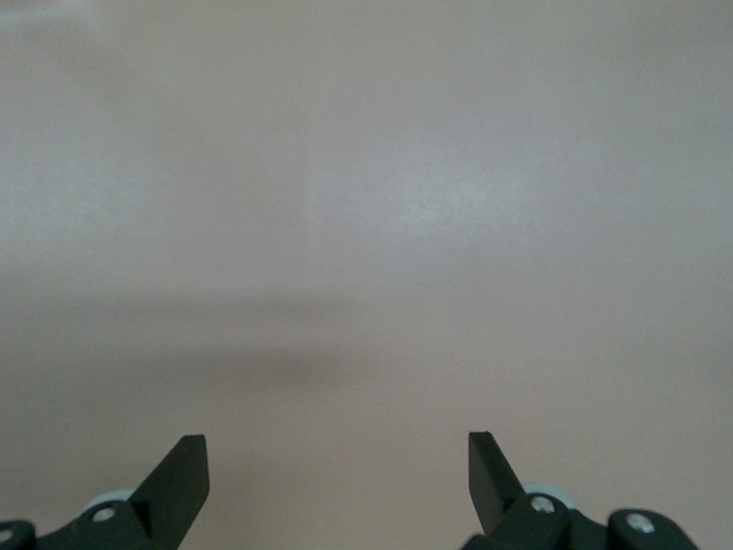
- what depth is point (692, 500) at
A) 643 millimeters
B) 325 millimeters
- A
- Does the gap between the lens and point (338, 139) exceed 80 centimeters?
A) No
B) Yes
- A
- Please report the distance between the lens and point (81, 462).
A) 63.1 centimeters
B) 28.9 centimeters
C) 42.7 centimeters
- A
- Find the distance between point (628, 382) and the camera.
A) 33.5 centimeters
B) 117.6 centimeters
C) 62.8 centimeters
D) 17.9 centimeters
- C
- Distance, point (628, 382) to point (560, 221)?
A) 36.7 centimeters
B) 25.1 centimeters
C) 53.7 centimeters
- B
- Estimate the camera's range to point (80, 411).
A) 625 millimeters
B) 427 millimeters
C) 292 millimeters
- A
